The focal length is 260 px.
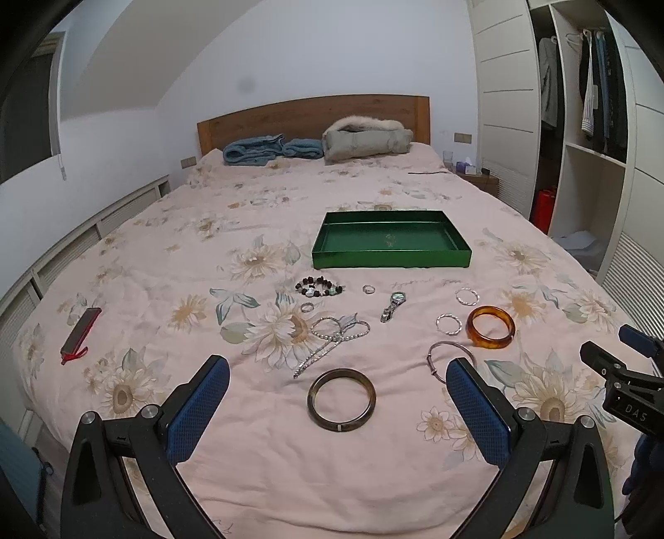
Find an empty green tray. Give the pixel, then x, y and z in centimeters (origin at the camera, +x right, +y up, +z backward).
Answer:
[456,253], at (21.7, 5.4, -43.2)

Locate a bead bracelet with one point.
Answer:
[318,286]

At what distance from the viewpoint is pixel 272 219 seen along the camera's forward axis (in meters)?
0.709

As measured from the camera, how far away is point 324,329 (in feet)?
1.141

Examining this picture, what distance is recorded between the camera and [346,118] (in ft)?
4.666

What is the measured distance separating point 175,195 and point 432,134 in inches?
74.98

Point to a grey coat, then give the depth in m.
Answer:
(365, 140), 1.331 m

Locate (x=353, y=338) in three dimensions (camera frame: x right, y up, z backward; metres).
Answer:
(0.020, -0.073, -0.332)

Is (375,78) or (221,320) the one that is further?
(375,78)

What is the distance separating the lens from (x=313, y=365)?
0.298 metres

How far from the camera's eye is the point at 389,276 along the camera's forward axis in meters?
0.438

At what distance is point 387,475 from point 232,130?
2.217 metres

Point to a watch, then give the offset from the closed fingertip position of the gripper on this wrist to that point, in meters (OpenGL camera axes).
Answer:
[393, 306], offset (0.084, -0.001, -0.248)

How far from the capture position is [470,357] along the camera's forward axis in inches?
11.30

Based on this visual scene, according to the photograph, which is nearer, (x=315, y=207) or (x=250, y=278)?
(x=250, y=278)

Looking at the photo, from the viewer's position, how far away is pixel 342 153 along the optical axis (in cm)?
135.6

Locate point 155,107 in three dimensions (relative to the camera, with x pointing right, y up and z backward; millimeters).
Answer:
(-1638, 1577, -1432)

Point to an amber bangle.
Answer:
(491,327)

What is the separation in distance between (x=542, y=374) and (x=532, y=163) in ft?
5.128

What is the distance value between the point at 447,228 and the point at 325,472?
0.559 m

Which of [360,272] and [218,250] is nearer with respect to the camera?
[360,272]

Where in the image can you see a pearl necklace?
(332,338)

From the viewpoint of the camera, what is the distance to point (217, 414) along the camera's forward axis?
240mm
